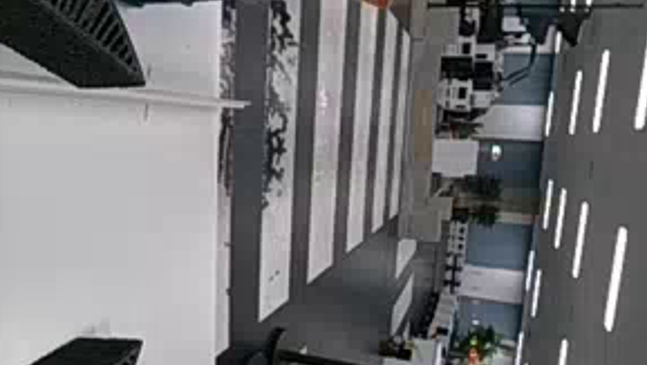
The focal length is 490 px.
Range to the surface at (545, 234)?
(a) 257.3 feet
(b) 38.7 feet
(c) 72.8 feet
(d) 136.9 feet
b
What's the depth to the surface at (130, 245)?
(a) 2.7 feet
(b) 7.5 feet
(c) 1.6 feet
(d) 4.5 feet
c
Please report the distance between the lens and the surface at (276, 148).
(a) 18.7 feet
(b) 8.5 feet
b
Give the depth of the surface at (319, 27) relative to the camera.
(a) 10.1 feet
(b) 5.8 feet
a
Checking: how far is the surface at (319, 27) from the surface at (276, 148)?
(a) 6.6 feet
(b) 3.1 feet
b
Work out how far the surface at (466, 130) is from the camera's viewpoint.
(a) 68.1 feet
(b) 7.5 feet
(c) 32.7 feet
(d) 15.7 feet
c
